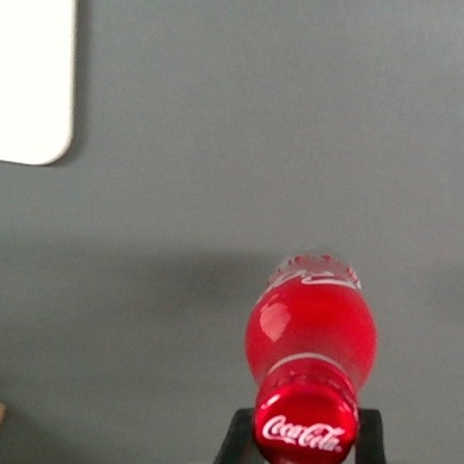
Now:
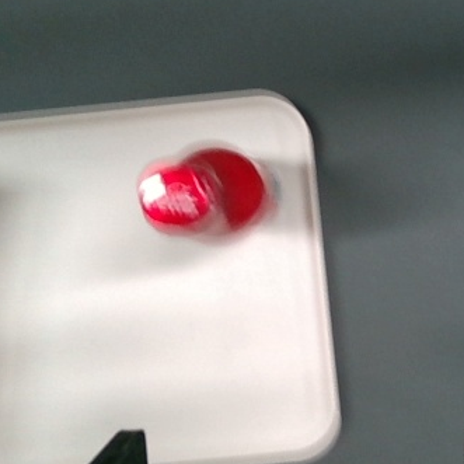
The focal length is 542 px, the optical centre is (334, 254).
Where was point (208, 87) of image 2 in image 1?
out of view
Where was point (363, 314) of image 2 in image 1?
[109, 67]
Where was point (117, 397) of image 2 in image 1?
out of view
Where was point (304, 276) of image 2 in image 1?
[60, 17]
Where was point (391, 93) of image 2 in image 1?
out of view
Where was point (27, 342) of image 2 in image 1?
out of view
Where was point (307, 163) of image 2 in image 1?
out of view
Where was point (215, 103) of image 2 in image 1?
out of view
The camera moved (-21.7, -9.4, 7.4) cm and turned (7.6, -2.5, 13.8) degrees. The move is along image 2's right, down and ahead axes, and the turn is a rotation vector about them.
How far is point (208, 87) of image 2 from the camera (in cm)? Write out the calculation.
Match in image 1: out of view, so can't triangulate
Depth by eye ≈ 38.5 cm
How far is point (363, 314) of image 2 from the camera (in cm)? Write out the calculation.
Match in image 1: (109, 67)
Lens distortion: small
With the camera's turn undone = (109, 67) rotated by (-7.6, 2.5, -13.8) degrees = (114, 199)
Parallax in x = 114 - 363 = -249 px
Pixels from centre = 114 - 334 = -220 px
Depth = (focal length × move right - pixels from centre × move ahead) / parallax = (542 × (-21.7) - (-220) × 7.4) / (-249) = (-11761.4 - (-1628)) / (-249) = -10133.4 / (-249) = 40.7 cm
